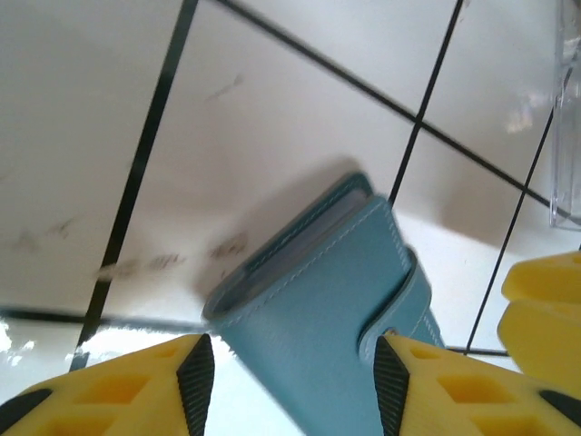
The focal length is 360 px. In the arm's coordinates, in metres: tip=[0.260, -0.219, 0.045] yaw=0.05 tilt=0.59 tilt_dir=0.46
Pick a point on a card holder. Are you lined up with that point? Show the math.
Card holder: at (303, 312)
Spot straight below the gripper: (257, 316)
Offset right in the picture ≈ 0.017 m
Offset up in the picture ≈ -0.003 m
Picture right, in the arm's axes = (cos(yaw), sin(yaw)) = (cos(0.05), sin(0.05)) = (0.999, 0.050)
Picture up, in the arm's axes = (-sin(yaw), cos(yaw)) = (-0.050, 0.999)
Move = offset right × picture right + offset up × picture up = 0.017 × (0.999, 0.050) + (-0.003) × (-0.050, 0.999) = (0.017, -0.002) m
Target = tip + move = (0.260, -0.219) + (0.017, -0.002) = (0.277, -0.221) m
Distance to move = √(0.017² + (-0.002)²) = 0.017 m
Lined up (within 0.02 m)? 0.017 < 0.02, so yes
